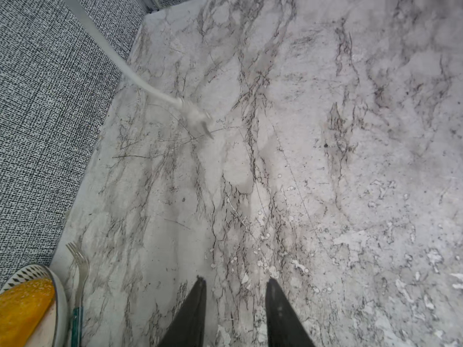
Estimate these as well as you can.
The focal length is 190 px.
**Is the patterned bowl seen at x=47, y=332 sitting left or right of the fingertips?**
left

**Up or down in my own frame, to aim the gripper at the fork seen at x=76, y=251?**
down

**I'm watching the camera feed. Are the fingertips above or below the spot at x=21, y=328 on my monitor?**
above

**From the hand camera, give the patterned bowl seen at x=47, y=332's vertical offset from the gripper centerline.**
down: 27.4 centimetres

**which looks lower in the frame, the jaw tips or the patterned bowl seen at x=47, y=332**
the patterned bowl seen at x=47, y=332

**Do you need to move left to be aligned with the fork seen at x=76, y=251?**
yes

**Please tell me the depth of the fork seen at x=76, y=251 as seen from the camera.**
about 35.9 centimetres

